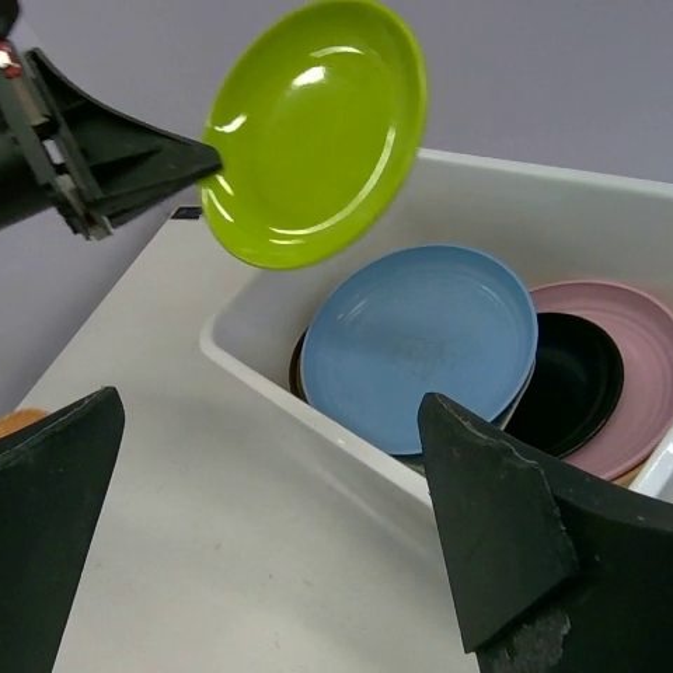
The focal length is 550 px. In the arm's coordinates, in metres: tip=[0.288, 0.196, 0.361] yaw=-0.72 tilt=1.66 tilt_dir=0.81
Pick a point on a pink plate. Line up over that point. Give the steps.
Pink plate: at (651, 340)
Spot straight below the gripper: below the picture
Gap right in the picture: about 0.180 m
Gap up in the picture: about 0.189 m
Picture right, in the arm's axes = (cos(yaw), sin(yaw)) = (cos(-0.72), sin(-0.72)) = (0.752, -0.659)
Picture up, in the arm's axes = (-sin(yaw), cos(yaw)) = (0.659, 0.752)
Move = gap right * picture right + gap up * picture up = 0.180 * (0.752, -0.659) + 0.189 * (0.659, 0.752) = (0.260, 0.024) m
Goal = tip + move = (0.288, 0.196) + (0.260, 0.024) = (0.548, 0.220) m
Distance to move = sqrt(0.260^2 + 0.024^2) = 0.261 m
Lined up before moving (within 0.02 m)? 0.261 >= 0.02, so no
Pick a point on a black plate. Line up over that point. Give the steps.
Black plate: at (574, 393)
Spot straight below the gripper: below the picture
Gap right in the picture: about 0.119 m
Gap up in the picture: about 0.169 m
Picture right, in the arm's axes = (cos(yaw), sin(yaw)) = (cos(-0.72), sin(-0.72)) = (0.752, -0.659)
Picture up, in the arm's axes = (-sin(yaw), cos(yaw)) = (0.659, 0.752)
Move = gap right * picture right + gap up * picture up = 0.119 * (0.752, -0.659) + 0.169 * (0.659, 0.752) = (0.201, 0.049) m
Goal = tip + move = (0.288, 0.196) + (0.201, 0.049) = (0.489, 0.245) m
Distance to move = sqrt(0.201^2 + 0.049^2) = 0.207 m
Lined up before moving (within 0.02 m)? 0.207 >= 0.02, so no
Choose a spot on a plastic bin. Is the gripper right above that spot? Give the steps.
Plastic bin: at (561, 225)
Spot straight below the gripper: below the picture
Gap right in the picture: about 0.152 m
Gap up in the picture: about 0.286 m
Picture right, in the arm's axes = (cos(yaw), sin(yaw)) = (cos(-0.72), sin(-0.72)) = (0.752, -0.659)
Picture up, in the arm's axes = (-sin(yaw), cos(yaw)) = (0.659, 0.752)
Move = gap right * picture right + gap up * picture up = 0.152 * (0.752, -0.659) + 0.286 * (0.659, 0.752) = (0.303, 0.115) m
Goal = tip + move = (0.288, 0.196) + (0.303, 0.115) = (0.591, 0.311) m
Distance to move = sqrt(0.303^2 + 0.115^2) = 0.324 m
Lined up (within 0.02 m)? 0.324 >= 0.02, so no
